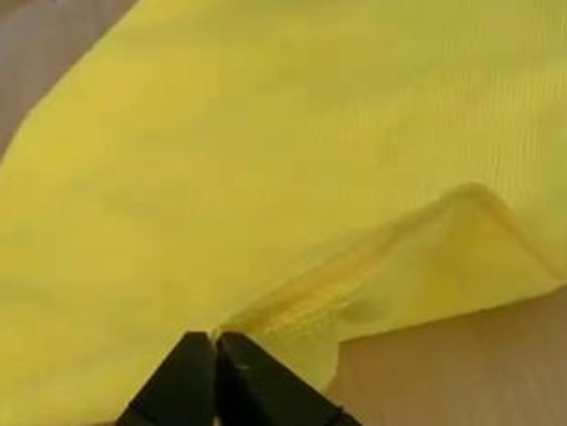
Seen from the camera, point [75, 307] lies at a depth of 27.0 centimeters.
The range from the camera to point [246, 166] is 27.6 centimeters.
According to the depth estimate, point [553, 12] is 26.1 centimeters from the camera.
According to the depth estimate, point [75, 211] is 29.5 centimeters from the camera.
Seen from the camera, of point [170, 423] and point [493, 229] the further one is point [493, 229].
